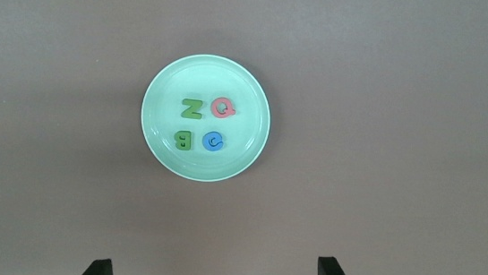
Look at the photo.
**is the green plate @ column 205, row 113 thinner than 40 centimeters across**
Yep

